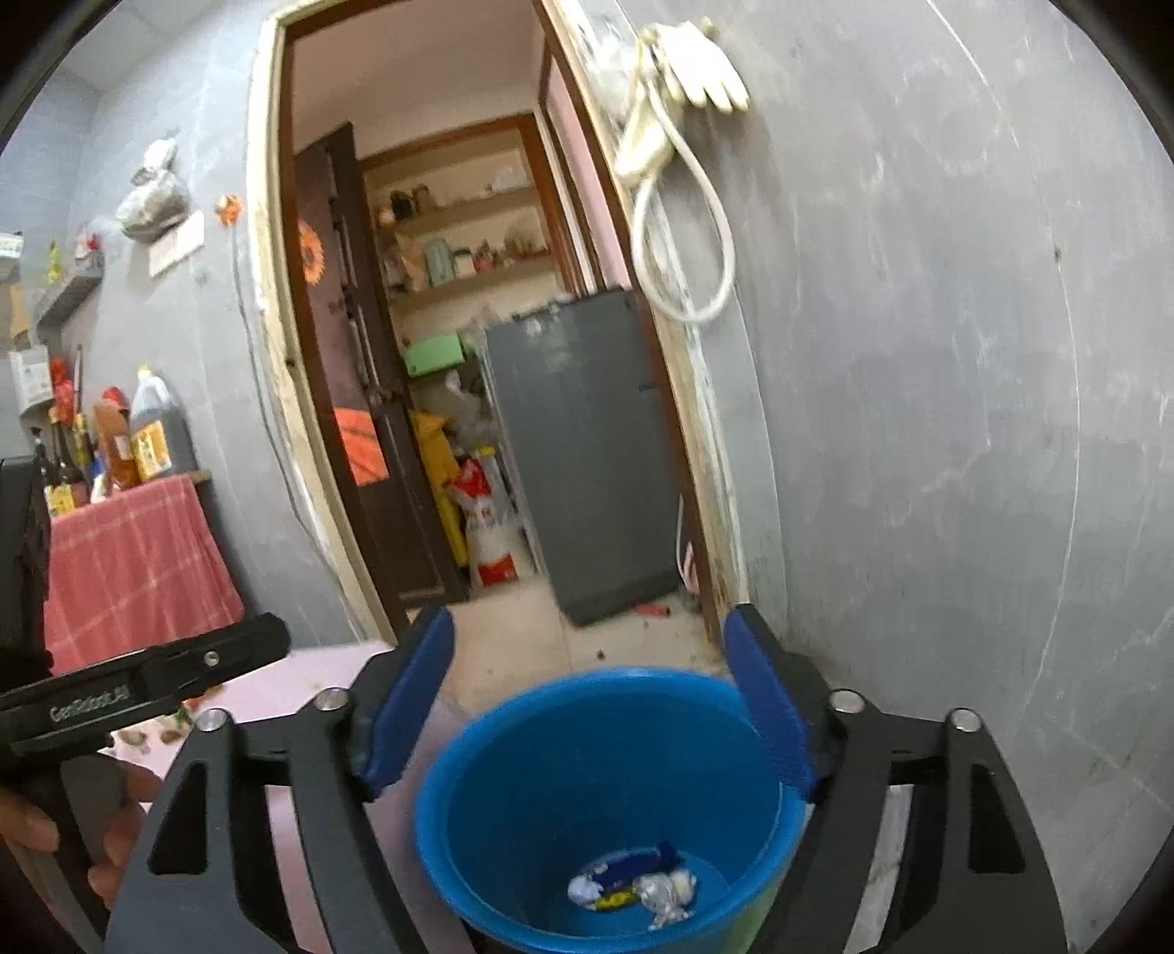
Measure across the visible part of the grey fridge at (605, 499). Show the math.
Real size: about 84.6 cm
Edge pixels: (556, 304), (633, 608)
Apparent size = sqrt((633 - 556)^2 + (608 - 304)^2) = 314 px
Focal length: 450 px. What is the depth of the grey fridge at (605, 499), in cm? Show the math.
Distance = focal length * real size / apparent size = 450 * 84.6 / 314 = 121.2 cm
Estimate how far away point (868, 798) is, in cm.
5.1
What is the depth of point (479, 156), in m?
1.75
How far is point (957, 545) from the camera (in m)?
0.38
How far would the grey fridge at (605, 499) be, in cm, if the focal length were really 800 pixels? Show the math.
Distance = focal length * real size / apparent size = 800 * 84.6 / 314 = 215.5 cm
